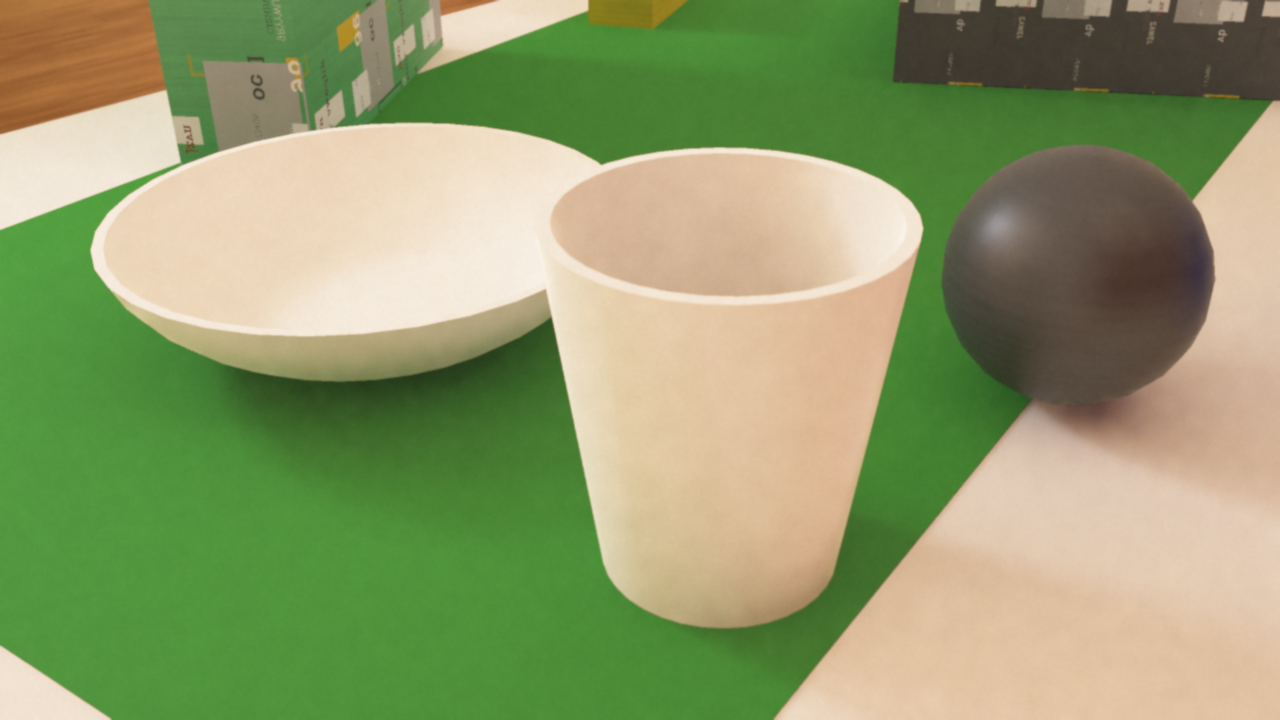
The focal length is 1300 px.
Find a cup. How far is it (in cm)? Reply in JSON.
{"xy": [724, 383], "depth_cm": 23.0}
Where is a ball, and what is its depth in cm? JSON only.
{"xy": [1078, 275], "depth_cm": 30.3}
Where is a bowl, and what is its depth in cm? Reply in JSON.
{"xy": [342, 249], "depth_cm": 42.2}
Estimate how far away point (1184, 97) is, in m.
0.560
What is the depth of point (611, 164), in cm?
27.6
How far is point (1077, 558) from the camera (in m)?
0.288
